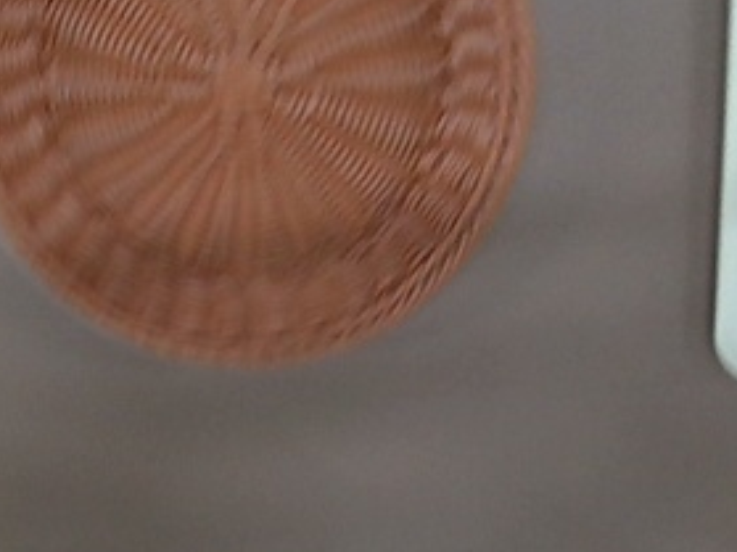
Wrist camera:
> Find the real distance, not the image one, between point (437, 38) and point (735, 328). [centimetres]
24.7 cm.
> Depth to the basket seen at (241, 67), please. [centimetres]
55.8 cm.
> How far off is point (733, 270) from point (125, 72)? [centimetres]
36.2 cm.
